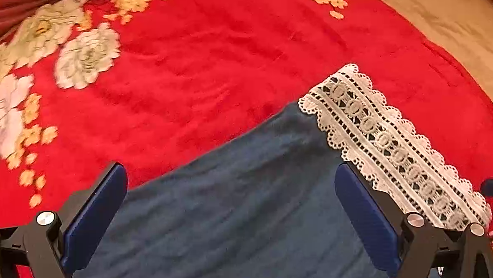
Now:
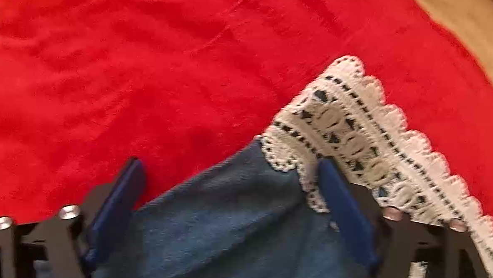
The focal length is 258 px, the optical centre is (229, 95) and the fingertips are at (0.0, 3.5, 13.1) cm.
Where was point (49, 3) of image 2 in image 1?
[162, 32]
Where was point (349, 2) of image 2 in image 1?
[358, 34]
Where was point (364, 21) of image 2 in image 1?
[366, 46]
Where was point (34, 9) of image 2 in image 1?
[151, 35]
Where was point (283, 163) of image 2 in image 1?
[309, 110]
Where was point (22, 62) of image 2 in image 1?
[150, 69]
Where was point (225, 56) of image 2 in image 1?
[282, 69]
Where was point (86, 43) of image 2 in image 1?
[196, 60]
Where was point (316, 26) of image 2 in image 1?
[335, 50]
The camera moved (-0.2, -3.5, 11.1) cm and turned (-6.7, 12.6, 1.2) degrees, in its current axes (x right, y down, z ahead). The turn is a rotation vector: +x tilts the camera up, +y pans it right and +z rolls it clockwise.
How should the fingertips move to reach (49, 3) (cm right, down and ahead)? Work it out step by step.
In image 1: (162, 32)
Lens distortion: too large to triangulate
Depth: about 16.5 cm
Right of the camera: about -14.9 cm
Down from the camera: about -7.6 cm
Offset = (right, down, depth) - fingertips = (-14.9, -7.6, 16.5) - (0.0, 3.5, 13.1) = (-14.9, -11.1, 3.4) cm
Between the fingers? no
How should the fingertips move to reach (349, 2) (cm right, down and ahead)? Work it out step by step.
In image 1: (358, 34)
Lens distortion: too large to triangulate
Depth: about 16.5 cm
Right of the camera: about 8.8 cm
Down from the camera: about -6.8 cm
Offset = (right, down, depth) - fingertips = (8.8, -6.8, 16.5) - (0.0, 3.5, 13.1) = (8.8, -10.3, 3.4) cm
Between the fingers? no
